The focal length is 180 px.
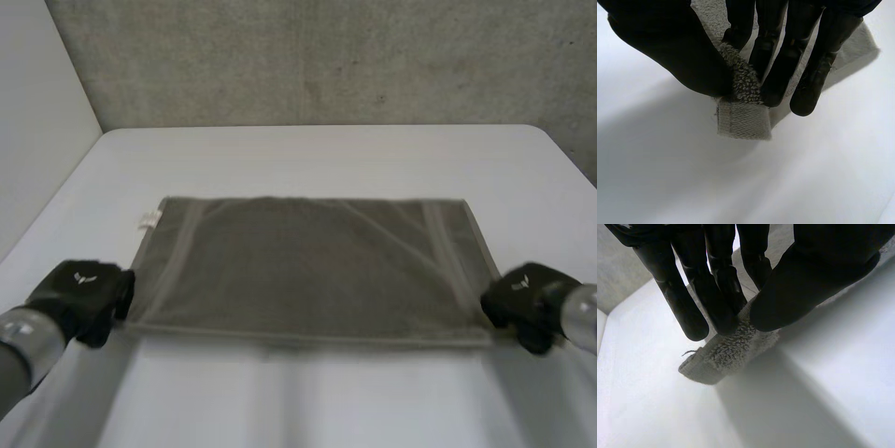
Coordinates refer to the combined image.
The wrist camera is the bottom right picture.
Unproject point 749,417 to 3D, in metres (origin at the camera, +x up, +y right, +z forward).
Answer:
(-0.080, 0.003, 0.184)

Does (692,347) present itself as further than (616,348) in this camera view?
No

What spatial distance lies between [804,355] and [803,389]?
39 millimetres

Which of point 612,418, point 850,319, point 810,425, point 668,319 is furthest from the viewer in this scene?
point 668,319

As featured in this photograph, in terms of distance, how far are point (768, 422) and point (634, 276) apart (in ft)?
2.313

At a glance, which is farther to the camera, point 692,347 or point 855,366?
point 692,347

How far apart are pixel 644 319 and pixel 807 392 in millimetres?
431

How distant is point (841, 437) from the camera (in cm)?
15.0

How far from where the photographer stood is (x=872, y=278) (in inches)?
8.87

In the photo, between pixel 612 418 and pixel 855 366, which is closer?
pixel 855 366

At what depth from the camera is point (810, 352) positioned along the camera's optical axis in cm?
20.0

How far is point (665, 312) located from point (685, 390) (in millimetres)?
241

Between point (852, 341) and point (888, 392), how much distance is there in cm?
5.5

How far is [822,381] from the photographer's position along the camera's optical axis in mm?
178

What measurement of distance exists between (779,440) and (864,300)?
0.180 m

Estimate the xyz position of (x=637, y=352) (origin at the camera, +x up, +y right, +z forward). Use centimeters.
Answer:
(-2.9, -22.1, 36.7)

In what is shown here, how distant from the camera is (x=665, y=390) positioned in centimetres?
25.8

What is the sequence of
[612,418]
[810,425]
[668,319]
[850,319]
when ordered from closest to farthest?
[810,425] → [850,319] → [612,418] → [668,319]

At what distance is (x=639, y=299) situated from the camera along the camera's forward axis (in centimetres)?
58.6

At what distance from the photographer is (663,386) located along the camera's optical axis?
0.869 feet

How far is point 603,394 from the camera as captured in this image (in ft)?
1.104

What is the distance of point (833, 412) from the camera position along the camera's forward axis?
161mm

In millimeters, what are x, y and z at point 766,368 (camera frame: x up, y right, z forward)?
(-35, 22, 207)
